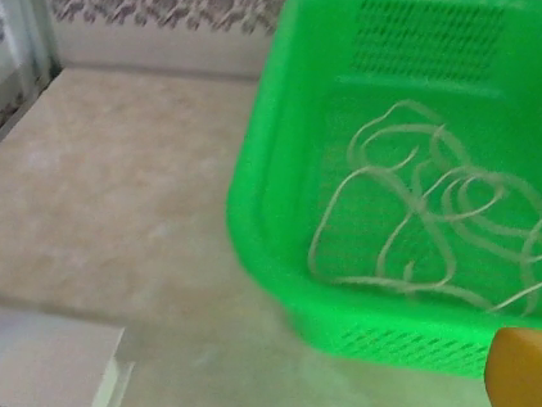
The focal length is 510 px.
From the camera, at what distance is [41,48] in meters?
0.54

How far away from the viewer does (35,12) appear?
0.52 meters

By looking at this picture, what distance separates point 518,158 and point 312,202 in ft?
0.60

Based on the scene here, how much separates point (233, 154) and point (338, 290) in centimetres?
23.6

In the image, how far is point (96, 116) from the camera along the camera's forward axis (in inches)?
18.51

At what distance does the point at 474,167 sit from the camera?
0.42 metres

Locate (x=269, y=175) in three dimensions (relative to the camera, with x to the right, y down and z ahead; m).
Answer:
(-0.001, -0.016, 0.291)

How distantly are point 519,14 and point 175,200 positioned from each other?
35.0cm

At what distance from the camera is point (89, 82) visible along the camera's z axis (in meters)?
0.51

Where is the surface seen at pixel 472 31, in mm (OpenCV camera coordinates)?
(188, -162, 477)

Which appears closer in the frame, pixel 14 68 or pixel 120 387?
pixel 120 387

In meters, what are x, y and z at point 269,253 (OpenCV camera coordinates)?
(-0.001, 0.023, 0.236)

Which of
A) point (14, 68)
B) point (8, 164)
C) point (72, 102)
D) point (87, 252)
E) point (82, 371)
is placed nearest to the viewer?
point (82, 371)

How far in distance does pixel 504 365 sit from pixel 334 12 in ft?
1.41

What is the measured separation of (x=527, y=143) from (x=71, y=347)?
0.39 metres

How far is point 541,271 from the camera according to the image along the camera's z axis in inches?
13.74

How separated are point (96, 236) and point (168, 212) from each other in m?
0.06

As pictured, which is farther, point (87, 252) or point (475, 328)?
point (87, 252)

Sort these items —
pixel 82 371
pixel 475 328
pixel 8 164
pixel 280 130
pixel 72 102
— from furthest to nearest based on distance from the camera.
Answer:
pixel 72 102 → pixel 8 164 → pixel 280 130 → pixel 82 371 → pixel 475 328

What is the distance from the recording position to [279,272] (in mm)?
227

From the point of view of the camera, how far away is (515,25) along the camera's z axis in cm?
46.5

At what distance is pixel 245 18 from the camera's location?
20.38 inches

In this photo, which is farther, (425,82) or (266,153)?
(425,82)
